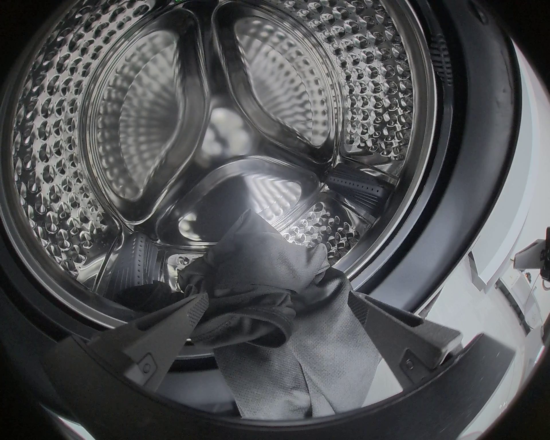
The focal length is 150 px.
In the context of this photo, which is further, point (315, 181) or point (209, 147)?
point (315, 181)

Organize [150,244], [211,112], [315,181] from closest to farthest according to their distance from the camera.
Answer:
[211,112] → [150,244] → [315,181]

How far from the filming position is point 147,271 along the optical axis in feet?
0.54

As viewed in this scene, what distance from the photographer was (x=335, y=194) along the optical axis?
312mm

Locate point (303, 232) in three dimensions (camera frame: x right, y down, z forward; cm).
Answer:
(6.5, 3.0, 33.9)

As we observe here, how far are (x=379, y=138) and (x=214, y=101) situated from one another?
271 mm

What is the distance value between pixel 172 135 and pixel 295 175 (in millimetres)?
243

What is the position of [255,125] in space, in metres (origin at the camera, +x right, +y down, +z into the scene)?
(-0.031, -0.150, 0.210)

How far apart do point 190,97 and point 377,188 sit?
0.30 meters

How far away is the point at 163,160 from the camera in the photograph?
0.618 feet

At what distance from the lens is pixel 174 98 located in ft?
0.49

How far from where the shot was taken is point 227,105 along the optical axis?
0.577 ft

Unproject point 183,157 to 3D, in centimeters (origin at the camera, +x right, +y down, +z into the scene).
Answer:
(-14.0, -9.5, 19.5)

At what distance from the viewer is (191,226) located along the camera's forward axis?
28.7 centimetres

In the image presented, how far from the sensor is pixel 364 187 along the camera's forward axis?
8.64 inches

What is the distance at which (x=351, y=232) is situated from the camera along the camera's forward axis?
0.26 meters

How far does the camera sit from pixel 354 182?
9.44 inches

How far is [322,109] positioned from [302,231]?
0.910 feet

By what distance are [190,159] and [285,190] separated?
209mm

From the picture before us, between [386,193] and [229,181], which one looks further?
[229,181]

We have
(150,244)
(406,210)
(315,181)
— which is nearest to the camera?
(406,210)

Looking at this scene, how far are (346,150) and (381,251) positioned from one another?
0.832ft

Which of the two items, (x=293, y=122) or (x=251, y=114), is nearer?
(x=251, y=114)
